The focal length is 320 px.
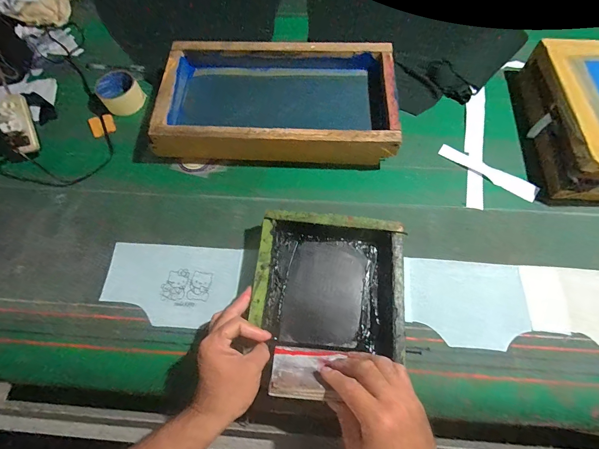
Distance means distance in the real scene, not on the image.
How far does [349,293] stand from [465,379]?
0.685 ft

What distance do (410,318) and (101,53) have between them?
969 millimetres

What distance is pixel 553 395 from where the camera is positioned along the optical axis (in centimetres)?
46.5

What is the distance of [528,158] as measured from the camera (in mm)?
662

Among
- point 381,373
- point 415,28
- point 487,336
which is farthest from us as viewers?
point 415,28

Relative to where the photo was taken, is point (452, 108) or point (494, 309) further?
point (452, 108)

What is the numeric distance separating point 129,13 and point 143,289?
2.810 feet

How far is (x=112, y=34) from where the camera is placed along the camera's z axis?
87.9 cm

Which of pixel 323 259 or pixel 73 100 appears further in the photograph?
pixel 73 100

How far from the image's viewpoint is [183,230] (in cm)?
60.5

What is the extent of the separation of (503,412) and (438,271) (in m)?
0.216

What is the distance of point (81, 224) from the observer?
1.957 feet

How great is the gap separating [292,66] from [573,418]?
764 mm

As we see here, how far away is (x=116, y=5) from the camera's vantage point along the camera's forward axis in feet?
3.063

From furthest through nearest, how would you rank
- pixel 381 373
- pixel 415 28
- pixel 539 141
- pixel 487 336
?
pixel 415 28 > pixel 539 141 > pixel 487 336 > pixel 381 373

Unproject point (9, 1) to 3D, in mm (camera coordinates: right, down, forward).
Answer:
(-756, -582, 834)

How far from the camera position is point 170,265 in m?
0.556

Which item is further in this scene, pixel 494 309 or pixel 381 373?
pixel 494 309

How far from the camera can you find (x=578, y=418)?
0.454 meters

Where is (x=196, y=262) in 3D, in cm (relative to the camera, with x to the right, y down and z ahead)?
(-17.9, 6.6, 55.7)

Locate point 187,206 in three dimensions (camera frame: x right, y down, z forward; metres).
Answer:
(-0.217, -0.035, 0.620)

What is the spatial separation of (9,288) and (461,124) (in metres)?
0.912

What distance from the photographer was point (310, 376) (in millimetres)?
395
